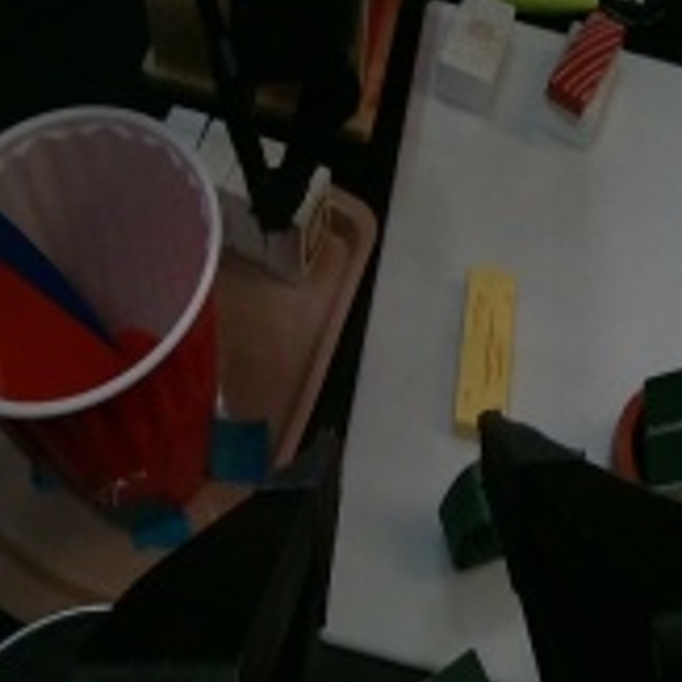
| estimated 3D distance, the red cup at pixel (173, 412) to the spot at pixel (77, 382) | 0.027 m. |
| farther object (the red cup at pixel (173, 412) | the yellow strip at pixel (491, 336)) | The yellow strip. |
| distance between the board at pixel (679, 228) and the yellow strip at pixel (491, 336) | 0.106 m. |
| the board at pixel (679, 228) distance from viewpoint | 0.281 m. |
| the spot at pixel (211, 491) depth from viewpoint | 0.229 m. |
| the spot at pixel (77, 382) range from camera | 0.186 m. |
